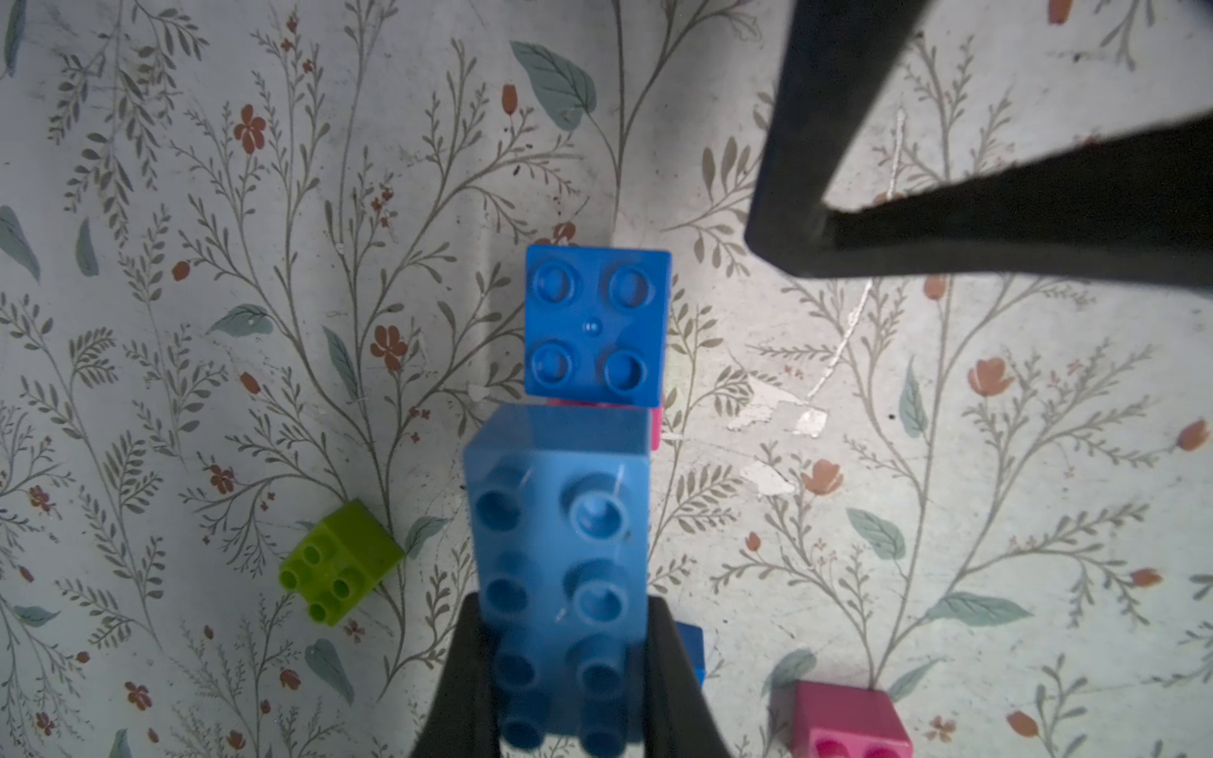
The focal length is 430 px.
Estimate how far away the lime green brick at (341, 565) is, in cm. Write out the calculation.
True span ≈ 3.1 cm
Opposite edges: (309, 532), (367, 592)
Apparent span = √((367 − 309)² + (592 − 532)²) = 83 px
Depth = focal length × true span / apparent span = 430 × 3.1 / 83 = 16.1 cm
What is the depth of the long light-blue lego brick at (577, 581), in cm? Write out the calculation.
True span ≈ 2.8 cm
Opposite edges: (479, 580), (646, 582)
Apparent span = √((646 − 479)² + (582 − 580)²) = 167 px
Depth = focal length × true span / apparent span = 430 × 2.8 / 167 = 7.2 cm
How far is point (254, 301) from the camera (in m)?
0.173
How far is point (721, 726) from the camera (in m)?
0.170
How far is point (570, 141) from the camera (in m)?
0.142
